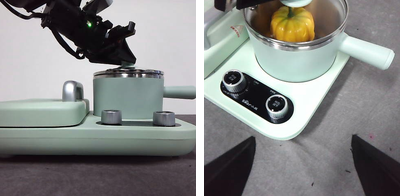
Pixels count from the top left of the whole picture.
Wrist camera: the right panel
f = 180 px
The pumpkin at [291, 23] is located 24.6 cm from the end effector's fingertips.
